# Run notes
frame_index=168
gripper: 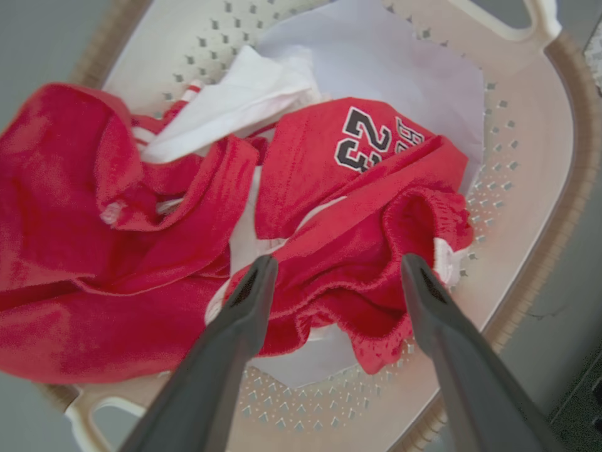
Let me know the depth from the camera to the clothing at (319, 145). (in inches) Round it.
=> 7 in.
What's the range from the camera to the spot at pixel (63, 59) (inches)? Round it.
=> 12 in.
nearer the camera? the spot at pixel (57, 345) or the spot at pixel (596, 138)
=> The spot at pixel (596, 138).
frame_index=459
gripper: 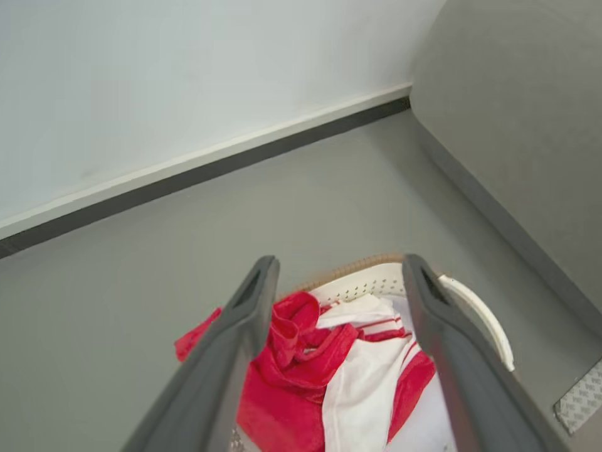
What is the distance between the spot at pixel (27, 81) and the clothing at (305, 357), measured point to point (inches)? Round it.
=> 18 in.
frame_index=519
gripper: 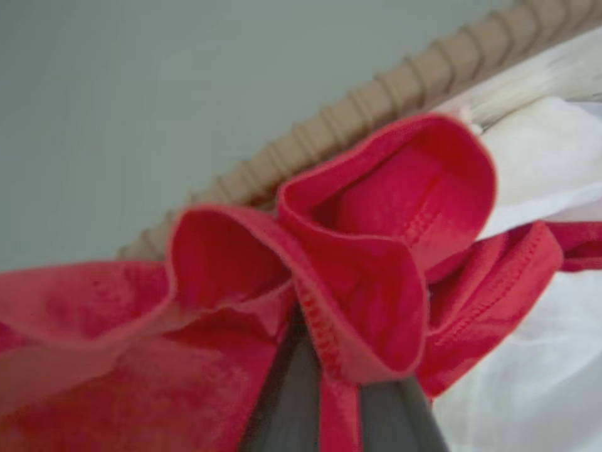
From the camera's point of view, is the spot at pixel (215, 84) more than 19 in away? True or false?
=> False.
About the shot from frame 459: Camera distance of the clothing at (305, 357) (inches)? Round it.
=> 13 in.
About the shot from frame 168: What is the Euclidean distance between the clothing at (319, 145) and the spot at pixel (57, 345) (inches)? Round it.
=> 7 in.
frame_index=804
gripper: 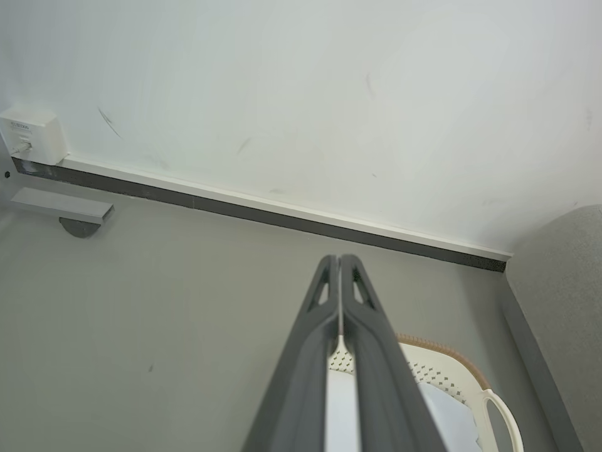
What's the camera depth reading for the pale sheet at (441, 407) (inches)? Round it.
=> 17 in.
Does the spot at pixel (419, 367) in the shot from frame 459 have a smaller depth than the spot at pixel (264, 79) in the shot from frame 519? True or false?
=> False.
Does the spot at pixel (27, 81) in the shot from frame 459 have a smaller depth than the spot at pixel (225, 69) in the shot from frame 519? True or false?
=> False.
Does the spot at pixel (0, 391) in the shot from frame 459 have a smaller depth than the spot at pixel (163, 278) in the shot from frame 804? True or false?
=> True.
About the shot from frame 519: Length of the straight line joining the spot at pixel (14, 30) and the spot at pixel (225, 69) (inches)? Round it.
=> 6 in.
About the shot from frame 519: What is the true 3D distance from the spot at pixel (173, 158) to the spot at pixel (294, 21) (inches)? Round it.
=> 5 in.
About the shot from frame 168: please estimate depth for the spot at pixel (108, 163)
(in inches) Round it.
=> 6 in.
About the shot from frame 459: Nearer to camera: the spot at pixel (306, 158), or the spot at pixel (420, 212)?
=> The spot at pixel (420, 212).
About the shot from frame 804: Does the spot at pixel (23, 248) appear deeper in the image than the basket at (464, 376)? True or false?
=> True.
